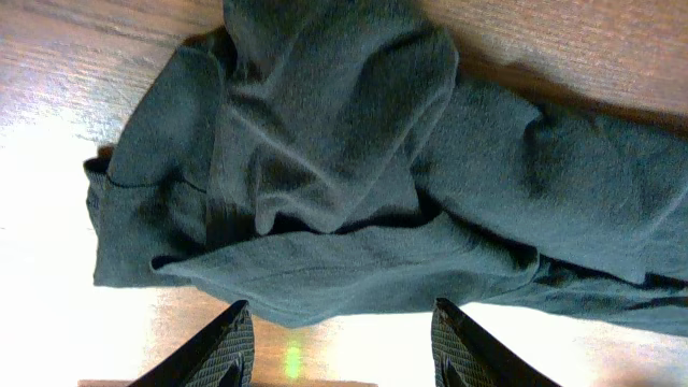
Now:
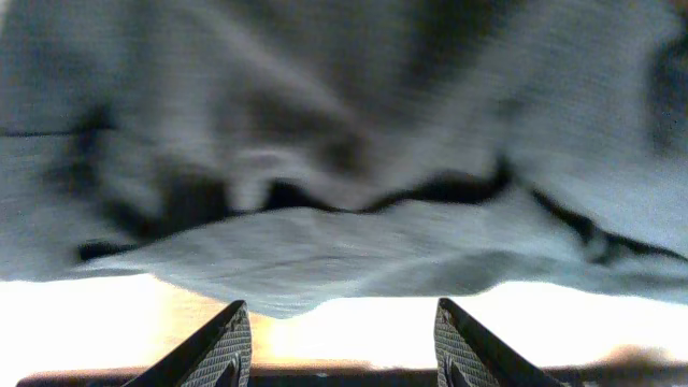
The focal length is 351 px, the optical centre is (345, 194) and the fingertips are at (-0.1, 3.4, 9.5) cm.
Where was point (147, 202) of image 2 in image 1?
[198, 232]
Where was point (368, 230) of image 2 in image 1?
[344, 247]
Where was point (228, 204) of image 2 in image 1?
[252, 230]
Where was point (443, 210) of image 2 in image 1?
[395, 232]
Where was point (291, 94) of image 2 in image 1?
[287, 161]
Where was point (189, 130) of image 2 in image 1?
[228, 183]
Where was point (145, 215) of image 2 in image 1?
[195, 241]
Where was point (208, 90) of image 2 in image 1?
[243, 157]
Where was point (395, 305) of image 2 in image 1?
[386, 325]
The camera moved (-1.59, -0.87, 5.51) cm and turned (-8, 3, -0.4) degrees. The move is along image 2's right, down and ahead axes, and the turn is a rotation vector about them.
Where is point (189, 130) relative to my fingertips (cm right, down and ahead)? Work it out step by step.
Same point in image 1: (228, 183)
Lens distortion: small, but there's too little parallax to triangulate reliably
Estimated depth ≈ 12.2 cm
Right of the camera = (x − centre x) × depth ÷ focal length = (189 − 345) × 12.2 ÷ 351 = -5.4 cm
Down from the camera = (y − centre y) × depth ÷ focal length = (130 − 194) × 12.2 ÷ 351 = -2.2 cm
From the fingertips = (right, down, depth) − fingertips = (-5.4, -2.2, 12.2) − (-0.1, 3.4, 9.5) = (-5.3, -5.6, 2.7) cm
Would closing now pinch that exact spot? no
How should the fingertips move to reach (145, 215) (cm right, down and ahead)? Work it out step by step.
Same point in image 1: (195, 241)
Lens distortion: small
With the camera's turn undone = (195, 241) rotated by (8, -3, 0.4) degrees = (174, 191)
Shift in x = 174 − 145 = 29 px
Pixels from centre = 174 − 345 = -171 px
Depth = (focal length × move right − pixels from centre × move ahead) ÷ shift = (351 × (-1.59) − (-171) × 5.51) ÷ 29 = (-558.09 − (-942.21)) ÷ 29 = 384.12 ÷ 29 = 13.2 cm
Right of the camera = (x − centre x) × depth ÷ focal length = (145 − 345) × 13.2 ÷ 351 = -7.5 cm
Down from the camera = (y − centre y) × depth ÷ focal length = (215 − 194) × 13.2 ÷ 351 = 0.8 cm
From the fingertips = (right, down, depth) − fingertips = (-7.5, 0.8, 13.2) − (-0.1, 3.4, 9.5) = (-7.4, -2.6, 3.7) cm
Would closing now pinch that exact spot? no
